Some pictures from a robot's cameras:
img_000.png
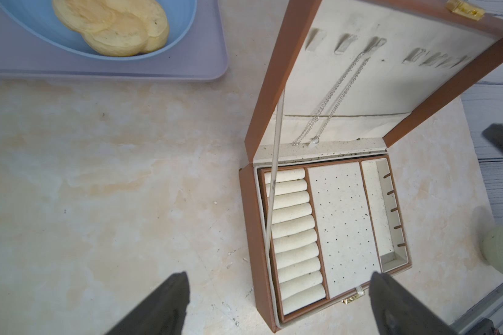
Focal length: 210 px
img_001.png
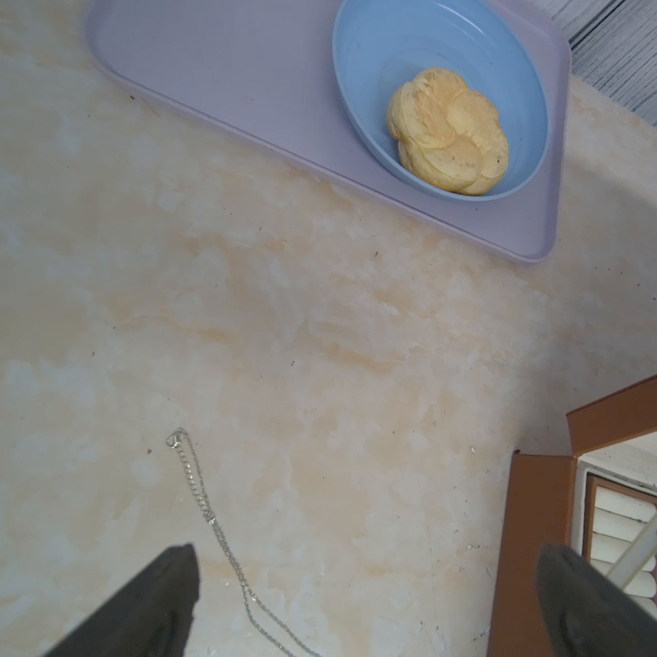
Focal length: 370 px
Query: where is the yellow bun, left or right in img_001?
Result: right
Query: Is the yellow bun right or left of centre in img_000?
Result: left
